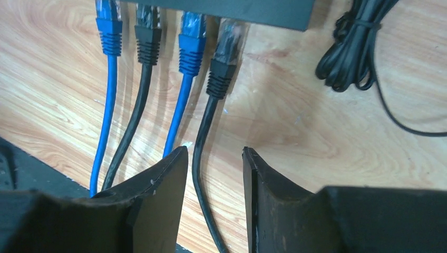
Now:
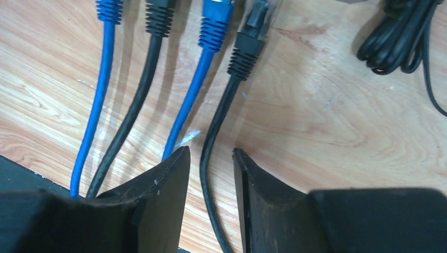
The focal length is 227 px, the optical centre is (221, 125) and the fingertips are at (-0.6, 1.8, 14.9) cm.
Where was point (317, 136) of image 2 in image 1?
[293, 147]
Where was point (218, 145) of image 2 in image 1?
[207, 155]
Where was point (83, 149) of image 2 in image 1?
[97, 156]
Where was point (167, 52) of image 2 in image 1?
[160, 76]
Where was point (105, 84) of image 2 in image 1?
[111, 103]
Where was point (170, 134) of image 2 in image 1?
[166, 144]
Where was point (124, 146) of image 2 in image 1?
[132, 155]
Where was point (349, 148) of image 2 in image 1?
[324, 159]
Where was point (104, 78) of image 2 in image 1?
[111, 98]
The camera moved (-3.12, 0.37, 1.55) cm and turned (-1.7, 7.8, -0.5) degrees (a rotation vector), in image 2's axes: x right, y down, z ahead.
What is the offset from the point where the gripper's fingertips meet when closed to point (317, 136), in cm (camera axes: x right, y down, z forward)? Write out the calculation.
Match in image 1: (293, 147)
Lens distortion: small
With the camera's turn undone = (293, 147) rotated by (1.7, -7.8, 0.5) degrees = (260, 140)
Parallax in x = 260 - 317 = -57 px
Pixels from centre = 260 - 221 = 39 px
Depth = (focal length × move right - pixels from centre × move ahead) / parallax = (227 × (-3.12) - 39 × 1.55) / (-57) = (-708.24 - 60.45) / (-57) = -768.69 / (-57) = 13.5 cm
Right of the camera = (x - centre x) × depth / focal length = (317 - 221) × 13.5 / 227 = 5.7 cm
Down from the camera = (y - centre y) × depth / focal length = (136 - 125) × 13.5 / 227 = 0.7 cm
From the fingertips = (right, down, depth) - fingertips = (5.7, 0.7, 13.5) - (-0.6, 1.8, 14.9) = (6.3, -1.1, -1.4) cm
Is that point where the fingertips would close? no
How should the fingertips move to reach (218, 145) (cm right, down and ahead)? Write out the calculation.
Match in image 1: (207, 155)
Lens distortion: small
With the camera's turn undone = (207, 155) rotated by (1.7, -7.8, 0.5) degrees = (175, 148)
Parallax in x = 175 - 218 = -43 px
Pixels from centre = 175 - 221 = -46 px
Depth = (focal length × move right - pixels from centre × move ahead) / parallax = (227 × (-3.12) - (-46) × 1.55) / (-43) = (-708.24 - (-71.3)) / (-43) = -636.94 / (-43) = 14.8 cm
Right of the camera = (x - centre x) × depth / focal length = (218 - 221) × 14.8 / 227 = -0.2 cm
Down from the camera = (y - centre y) × depth / focal length = (145 - 125) × 14.8 / 227 = 1.3 cm
From the fingertips = (right, down, depth) - fingertips = (-0.2, 1.3, 14.8) - (-0.6, 1.8, 14.9) = (0.4, -0.5, -0.1) cm
Is that point where the fingertips would close? yes
